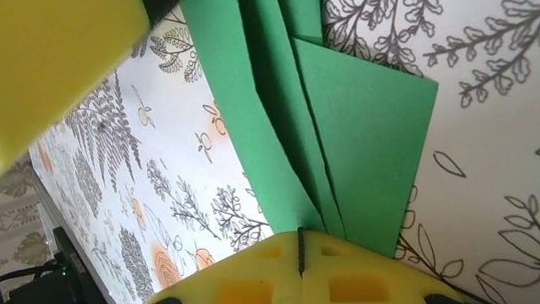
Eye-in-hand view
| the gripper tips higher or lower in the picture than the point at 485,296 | Higher |
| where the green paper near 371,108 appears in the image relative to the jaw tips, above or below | Above |
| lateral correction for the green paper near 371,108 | Right: 0.01 meters |
